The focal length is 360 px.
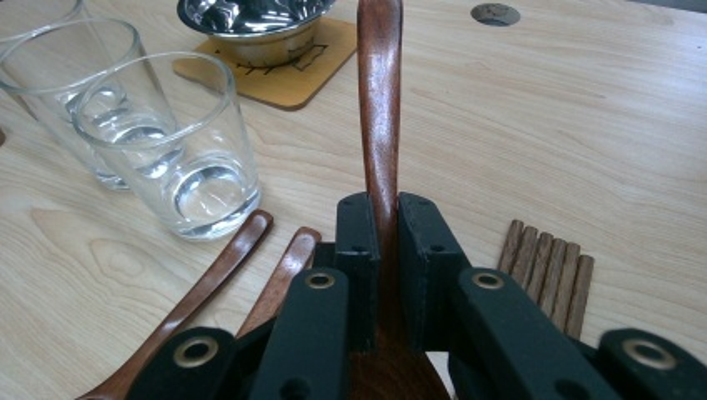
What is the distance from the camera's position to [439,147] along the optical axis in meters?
0.259

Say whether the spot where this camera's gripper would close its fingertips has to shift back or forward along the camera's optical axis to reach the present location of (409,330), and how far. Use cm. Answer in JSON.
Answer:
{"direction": "back", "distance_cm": 3.0}

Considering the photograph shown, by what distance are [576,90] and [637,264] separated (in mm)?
157

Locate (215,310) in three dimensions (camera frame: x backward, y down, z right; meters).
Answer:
(-0.192, 0.059, -0.072)

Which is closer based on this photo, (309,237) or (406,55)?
(309,237)

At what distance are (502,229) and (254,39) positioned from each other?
22.5 centimetres

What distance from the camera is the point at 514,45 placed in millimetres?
336

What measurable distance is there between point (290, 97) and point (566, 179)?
0.210 m

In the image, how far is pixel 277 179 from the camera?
0.246 meters

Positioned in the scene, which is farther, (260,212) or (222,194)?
(260,212)

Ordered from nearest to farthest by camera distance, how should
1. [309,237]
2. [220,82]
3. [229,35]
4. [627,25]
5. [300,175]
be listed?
1. [220,82]
2. [309,237]
3. [300,175]
4. [229,35]
5. [627,25]

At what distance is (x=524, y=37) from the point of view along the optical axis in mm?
343

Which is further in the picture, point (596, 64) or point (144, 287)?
point (596, 64)

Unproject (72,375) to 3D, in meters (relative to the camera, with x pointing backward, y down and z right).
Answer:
(-0.175, 0.086, -0.136)

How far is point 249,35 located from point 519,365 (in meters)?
0.286

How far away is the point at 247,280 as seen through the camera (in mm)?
202

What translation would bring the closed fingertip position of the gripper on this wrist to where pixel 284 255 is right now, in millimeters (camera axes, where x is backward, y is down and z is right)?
(-92, 25, -47)

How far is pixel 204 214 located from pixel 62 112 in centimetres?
9.2

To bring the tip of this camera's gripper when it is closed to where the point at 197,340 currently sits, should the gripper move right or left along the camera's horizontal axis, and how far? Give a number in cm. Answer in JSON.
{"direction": "left", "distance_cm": 3.4}

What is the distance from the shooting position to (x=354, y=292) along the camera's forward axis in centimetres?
7.6

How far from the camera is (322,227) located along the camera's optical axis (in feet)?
0.727

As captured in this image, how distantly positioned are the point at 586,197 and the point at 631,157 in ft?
0.181

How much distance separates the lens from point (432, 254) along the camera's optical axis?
74 millimetres

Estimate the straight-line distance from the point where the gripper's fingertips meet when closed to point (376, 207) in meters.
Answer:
0.014

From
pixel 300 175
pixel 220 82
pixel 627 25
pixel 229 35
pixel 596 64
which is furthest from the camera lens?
pixel 627 25

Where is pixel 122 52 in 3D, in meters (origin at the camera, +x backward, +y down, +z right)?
(-0.225, -0.092, -0.144)

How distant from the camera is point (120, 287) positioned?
202 millimetres
